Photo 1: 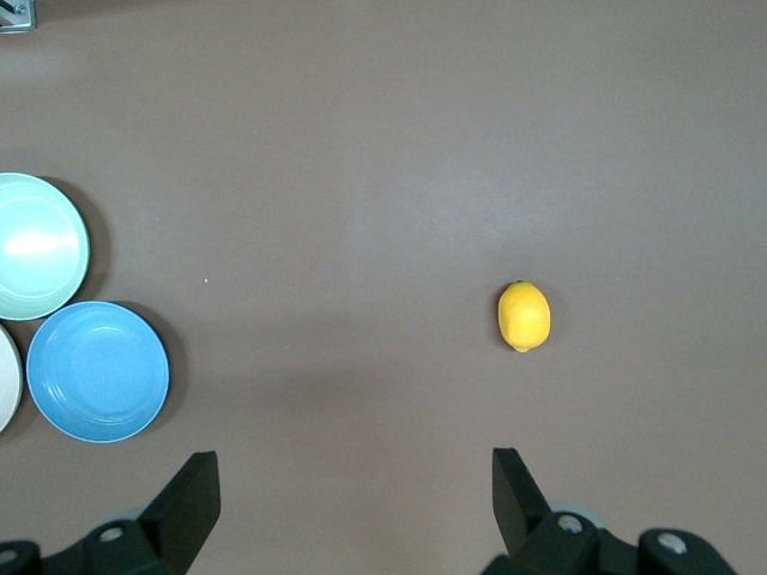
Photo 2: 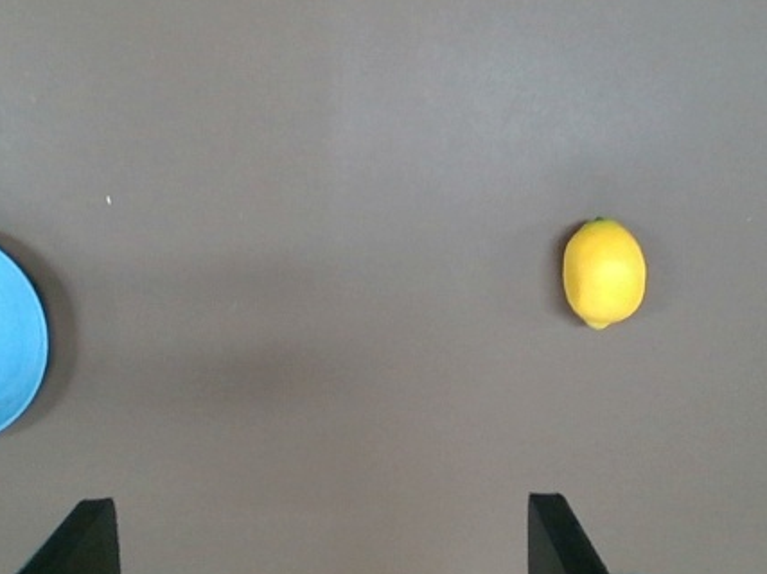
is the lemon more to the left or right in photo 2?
right
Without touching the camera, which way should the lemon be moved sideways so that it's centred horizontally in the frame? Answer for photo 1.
left
